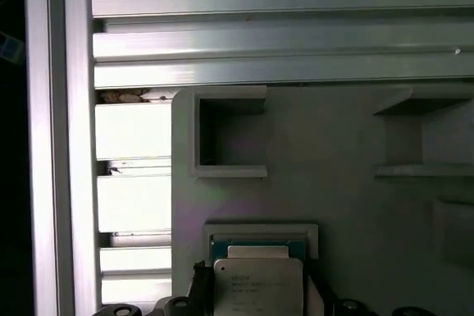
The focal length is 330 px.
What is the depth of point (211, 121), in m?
0.17
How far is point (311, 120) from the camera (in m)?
0.17
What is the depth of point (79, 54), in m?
0.18
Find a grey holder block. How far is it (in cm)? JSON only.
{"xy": [435, 124], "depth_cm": 16.2}
